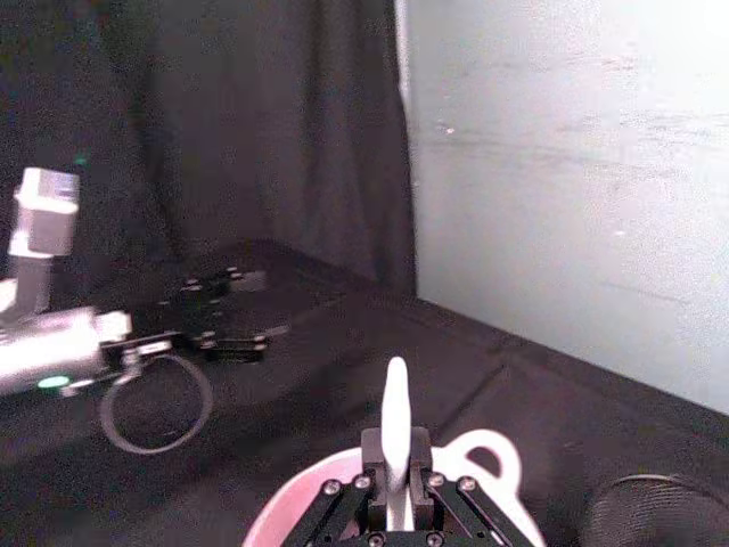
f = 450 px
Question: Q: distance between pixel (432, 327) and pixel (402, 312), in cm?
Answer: 5.4 cm

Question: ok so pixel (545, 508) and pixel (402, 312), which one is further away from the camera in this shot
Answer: Pixel (402, 312)

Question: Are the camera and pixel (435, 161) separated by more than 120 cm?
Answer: Nope

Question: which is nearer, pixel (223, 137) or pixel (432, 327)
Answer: Pixel (432, 327)

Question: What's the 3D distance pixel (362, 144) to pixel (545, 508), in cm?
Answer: 72.5 cm

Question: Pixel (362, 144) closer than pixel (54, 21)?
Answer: Nope

